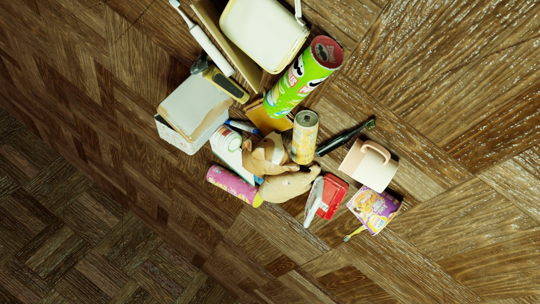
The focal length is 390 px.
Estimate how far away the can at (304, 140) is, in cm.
94.0
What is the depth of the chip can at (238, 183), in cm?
134.2
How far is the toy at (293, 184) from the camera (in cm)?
109.0
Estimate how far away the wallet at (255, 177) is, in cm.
120.6
